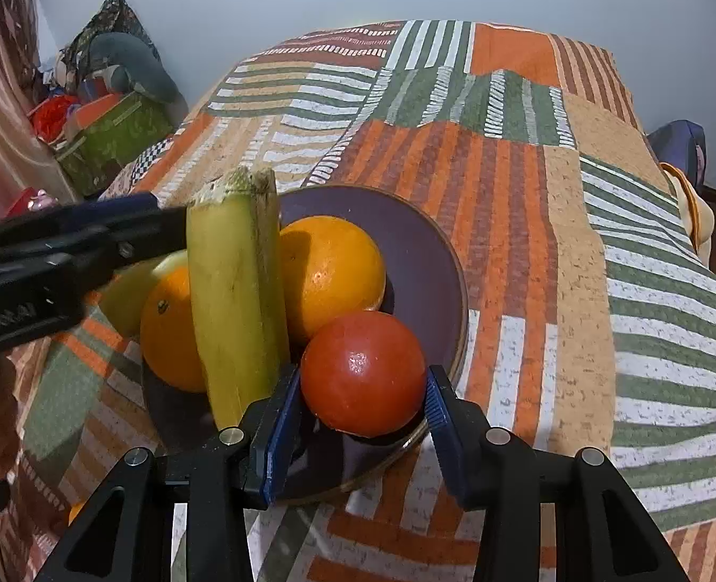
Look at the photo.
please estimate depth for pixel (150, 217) 10.3 centimetres.
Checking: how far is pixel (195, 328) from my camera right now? 11.3 centimetres.
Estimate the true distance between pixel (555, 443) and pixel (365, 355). 9.5 centimetres.
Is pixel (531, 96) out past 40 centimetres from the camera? No.
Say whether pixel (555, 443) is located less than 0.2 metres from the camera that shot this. Yes.
